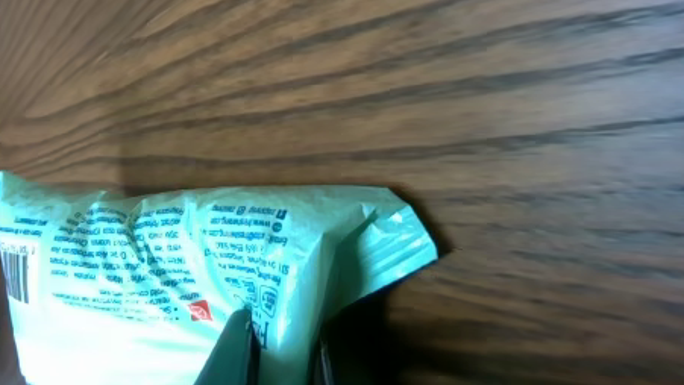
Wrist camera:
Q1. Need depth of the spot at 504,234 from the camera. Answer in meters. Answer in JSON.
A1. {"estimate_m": 0.075}

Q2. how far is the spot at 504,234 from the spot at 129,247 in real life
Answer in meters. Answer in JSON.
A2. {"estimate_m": 0.082}

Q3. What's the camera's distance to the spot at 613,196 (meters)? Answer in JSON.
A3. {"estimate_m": 0.065}

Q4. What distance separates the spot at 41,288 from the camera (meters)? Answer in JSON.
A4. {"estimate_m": 0.122}

